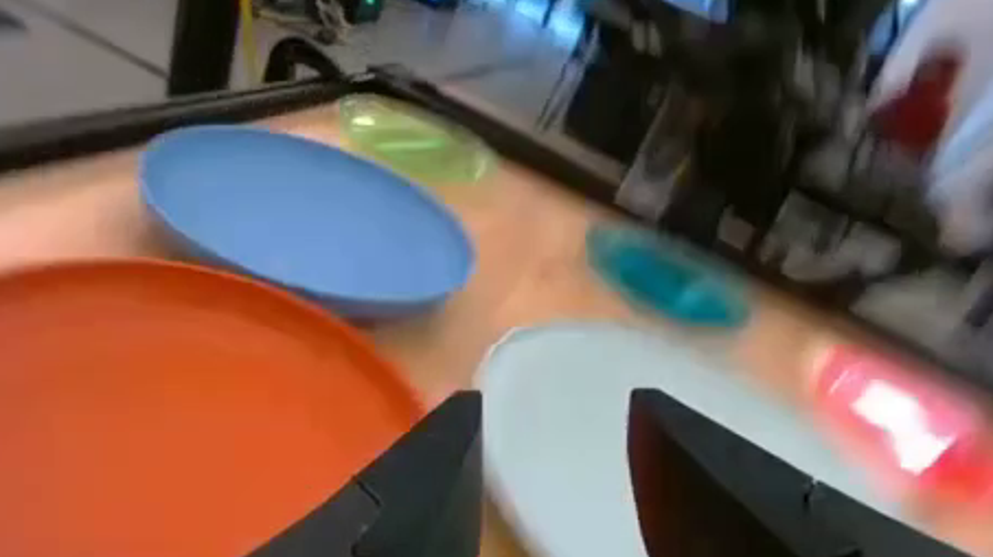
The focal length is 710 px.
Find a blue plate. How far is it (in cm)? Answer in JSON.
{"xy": [283, 209], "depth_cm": 44.8}
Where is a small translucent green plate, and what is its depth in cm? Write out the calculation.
Pixel: (419, 145)
Opposite edges: (341, 111), (486, 174)
Size in the image = sqrt((486 - 341)^2 + (174 - 111)^2) = 158 px
True size: about 14.4 cm
Depth = focal length * true size / size in the image = 710 * 14.4 / 158 = 64.7 cm
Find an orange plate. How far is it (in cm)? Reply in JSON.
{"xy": [101, 413], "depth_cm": 25.6}
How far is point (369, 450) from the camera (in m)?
0.291
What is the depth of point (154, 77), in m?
2.898
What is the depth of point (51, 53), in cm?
270.9
